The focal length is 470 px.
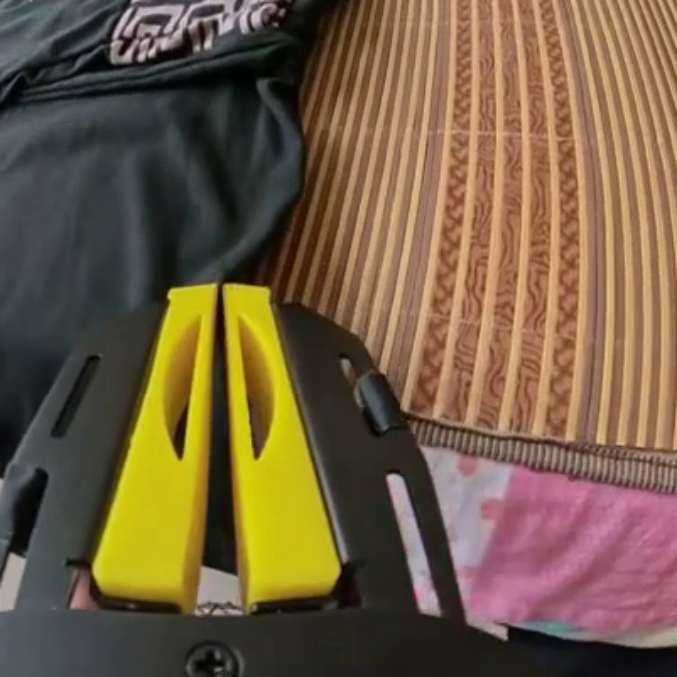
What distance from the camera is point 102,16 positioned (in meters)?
0.285

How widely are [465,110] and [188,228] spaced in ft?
0.570

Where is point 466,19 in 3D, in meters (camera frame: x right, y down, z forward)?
(0.099, -0.208, 0.277)

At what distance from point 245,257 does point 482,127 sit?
0.151m

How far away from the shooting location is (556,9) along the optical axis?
0.871 ft

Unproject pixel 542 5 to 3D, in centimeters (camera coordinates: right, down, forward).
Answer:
(15.4, -21.7, 26.8)

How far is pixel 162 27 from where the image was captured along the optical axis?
27.8 cm

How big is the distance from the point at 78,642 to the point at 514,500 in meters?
0.189

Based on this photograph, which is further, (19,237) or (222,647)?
(19,237)

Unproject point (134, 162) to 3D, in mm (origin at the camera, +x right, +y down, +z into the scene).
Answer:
(-125, -111, 265)

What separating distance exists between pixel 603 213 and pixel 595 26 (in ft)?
0.491

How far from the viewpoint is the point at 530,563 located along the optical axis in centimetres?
19.6

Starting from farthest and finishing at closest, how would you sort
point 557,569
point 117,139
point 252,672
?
point 117,139 > point 557,569 > point 252,672

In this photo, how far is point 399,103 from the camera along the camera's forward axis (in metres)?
0.267

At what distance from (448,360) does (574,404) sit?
6.0 centimetres

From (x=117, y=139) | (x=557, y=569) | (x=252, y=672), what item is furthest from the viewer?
(x=117, y=139)

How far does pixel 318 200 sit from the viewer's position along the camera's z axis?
0.832 ft

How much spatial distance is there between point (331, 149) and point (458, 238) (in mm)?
91

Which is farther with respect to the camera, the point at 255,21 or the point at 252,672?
the point at 255,21

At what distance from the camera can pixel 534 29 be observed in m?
0.263

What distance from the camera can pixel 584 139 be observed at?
234mm

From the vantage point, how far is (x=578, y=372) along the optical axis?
0.202m
